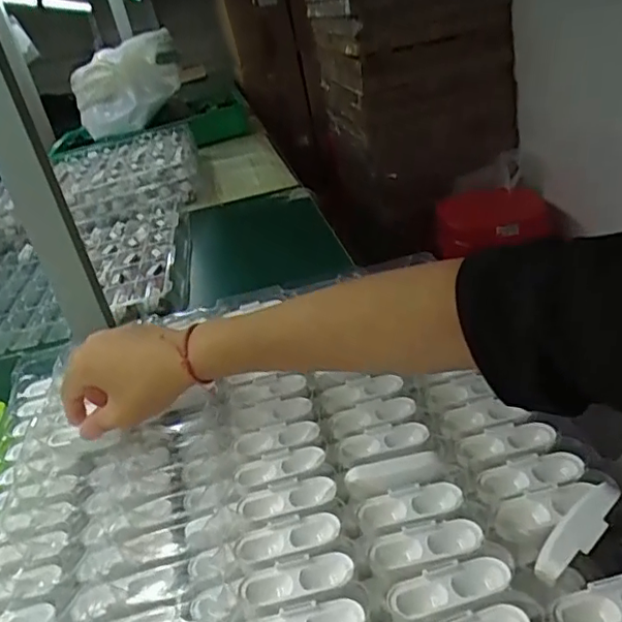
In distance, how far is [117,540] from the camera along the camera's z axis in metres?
0.422

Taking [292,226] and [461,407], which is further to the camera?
[292,226]

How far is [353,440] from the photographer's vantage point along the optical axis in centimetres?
44.8

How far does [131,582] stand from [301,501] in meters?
0.119

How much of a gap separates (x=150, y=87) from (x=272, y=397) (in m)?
1.381

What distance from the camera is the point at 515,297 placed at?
0.346m

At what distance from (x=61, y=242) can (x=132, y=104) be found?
3.767 ft

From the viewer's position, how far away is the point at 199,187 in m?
1.234

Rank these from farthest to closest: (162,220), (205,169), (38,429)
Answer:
(205,169) > (162,220) > (38,429)

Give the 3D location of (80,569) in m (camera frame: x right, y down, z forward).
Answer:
(-0.153, 0.172, 0.406)

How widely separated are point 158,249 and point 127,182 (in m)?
0.319

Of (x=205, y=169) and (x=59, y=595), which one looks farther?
(x=205, y=169)

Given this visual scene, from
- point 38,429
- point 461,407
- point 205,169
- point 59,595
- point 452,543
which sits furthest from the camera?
point 205,169

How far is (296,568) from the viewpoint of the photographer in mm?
354

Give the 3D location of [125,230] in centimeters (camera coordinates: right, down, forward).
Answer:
(-33.3, -14.4, 110.1)

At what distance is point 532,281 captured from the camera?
1.107ft

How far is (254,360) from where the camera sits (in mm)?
420

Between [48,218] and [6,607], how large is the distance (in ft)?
1.180

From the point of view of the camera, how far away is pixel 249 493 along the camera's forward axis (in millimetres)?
413

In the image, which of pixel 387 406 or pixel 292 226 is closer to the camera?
pixel 387 406

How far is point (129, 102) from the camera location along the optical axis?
5.361 ft

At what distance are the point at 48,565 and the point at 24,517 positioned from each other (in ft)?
0.183

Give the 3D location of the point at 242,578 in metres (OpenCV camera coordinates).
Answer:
(-0.041, 0.159, 0.365)
